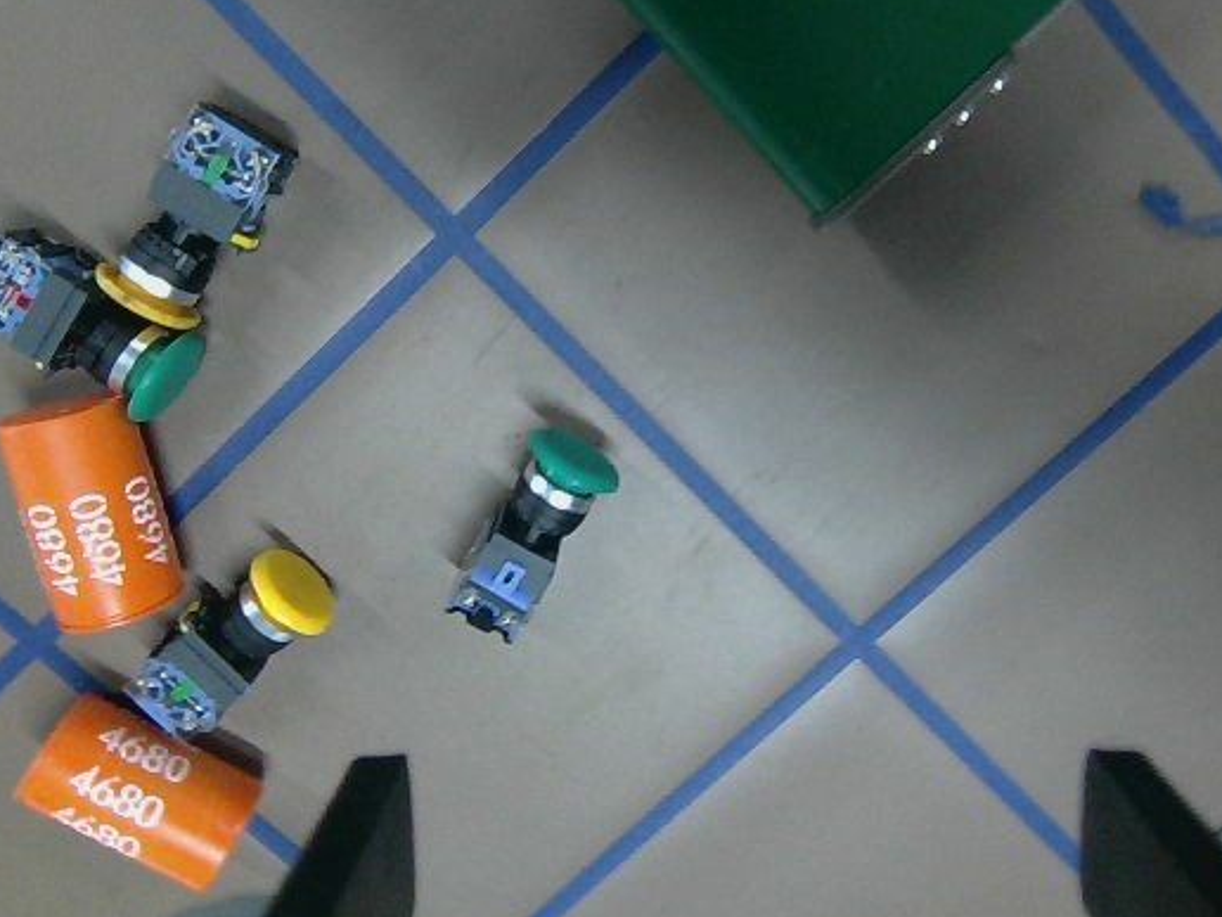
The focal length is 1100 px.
Operator: If a pan meant to centre the orange cylinder at (74, 453) went the right way but far too far, which edge of the view would the orange cylinder at (74, 453) drift toward, left or right?
Options: right | left
Robot: right
Operator: If this photo were flipped vertically, top to bottom, would the green-capped button at (574, 463) be on the left or right side of the yellow-capped button at (290, 588)?
Options: right | left
Robot: right
Operator: If a crop box centered on the yellow-capped button at (290, 588) were slid until it was centered on the green-capped button at (574, 463), would it slide right or left?
Options: right | left
Robot: right
Operator: Laying a cloth over one half of the frame, right or left, which half leaves the orange cylinder at (74, 453) uncovered?
Options: left | right
Robot: right
